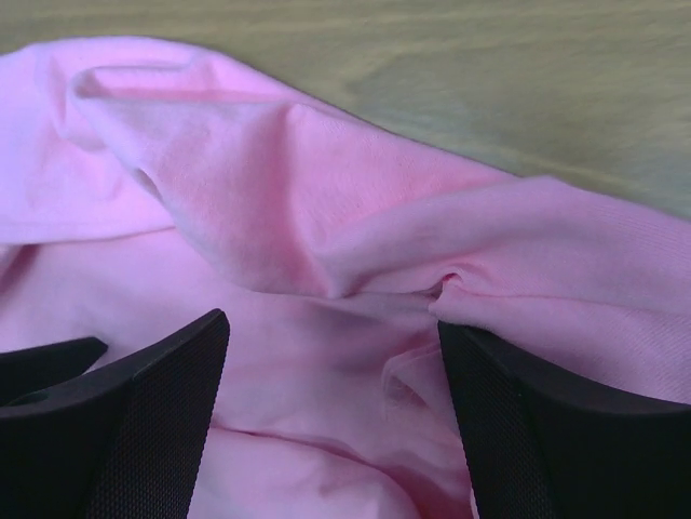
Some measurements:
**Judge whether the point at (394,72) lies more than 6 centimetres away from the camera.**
yes

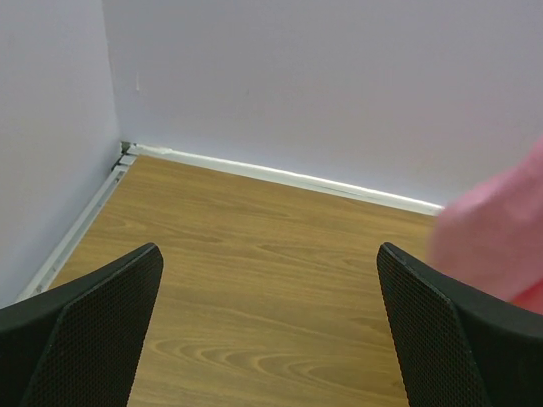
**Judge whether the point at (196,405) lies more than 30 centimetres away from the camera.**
yes

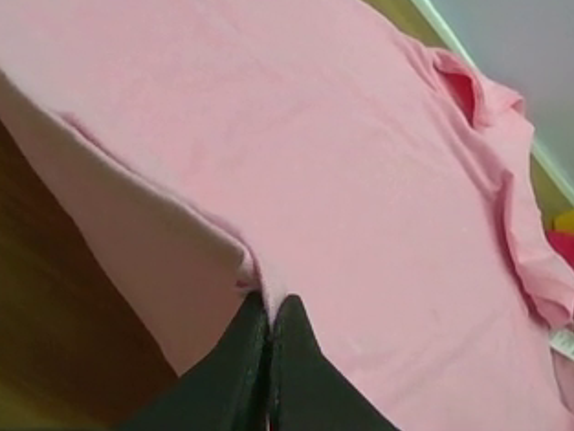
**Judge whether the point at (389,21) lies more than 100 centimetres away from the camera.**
no

